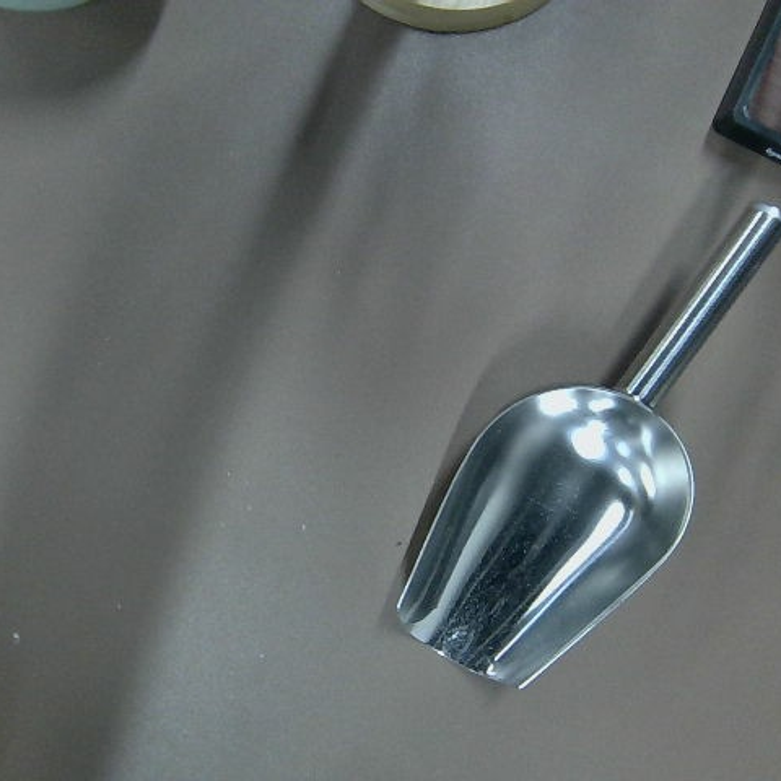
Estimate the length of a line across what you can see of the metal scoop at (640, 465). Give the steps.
Real size ≈ 7.6 cm
Edges: (563, 388), (689, 514)
Apparent size = √((689 − 563)² + (514 − 388)²) = 178 px
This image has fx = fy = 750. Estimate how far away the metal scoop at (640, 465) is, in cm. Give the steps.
Distance = focal length × real size ÷ apparent size = 750 × 7.6 ÷ 178 = 32.0 cm
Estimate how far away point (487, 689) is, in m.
0.361
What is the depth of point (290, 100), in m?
0.345
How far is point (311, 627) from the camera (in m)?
0.355
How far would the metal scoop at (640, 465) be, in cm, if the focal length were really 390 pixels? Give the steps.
Distance = focal length × real size ÷ apparent size = 390 × 7.6 ÷ 178 = 16.7 cm
